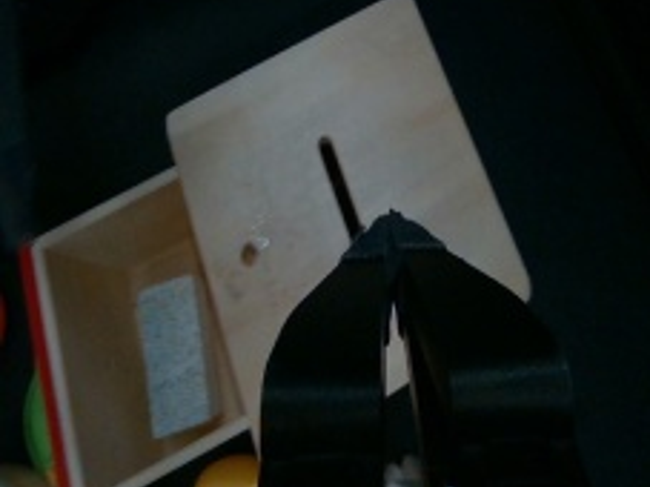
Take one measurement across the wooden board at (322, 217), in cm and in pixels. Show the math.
Real size ≈ 14.8 cm
Edges: (203, 268), (475, 154)
Size in the image = √((475 - 203)² + (268 - 154)²) = 295 px
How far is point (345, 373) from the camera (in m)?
0.07
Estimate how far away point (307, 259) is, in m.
0.23
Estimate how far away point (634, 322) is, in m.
0.34
